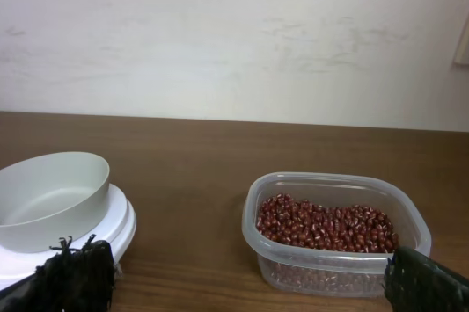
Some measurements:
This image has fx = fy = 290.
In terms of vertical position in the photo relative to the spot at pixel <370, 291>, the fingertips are further up.
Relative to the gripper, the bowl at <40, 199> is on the left.
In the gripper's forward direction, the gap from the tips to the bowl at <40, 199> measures 19.3 centimetres.
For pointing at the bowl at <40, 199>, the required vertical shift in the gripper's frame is down.
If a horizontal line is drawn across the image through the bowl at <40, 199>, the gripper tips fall below it.
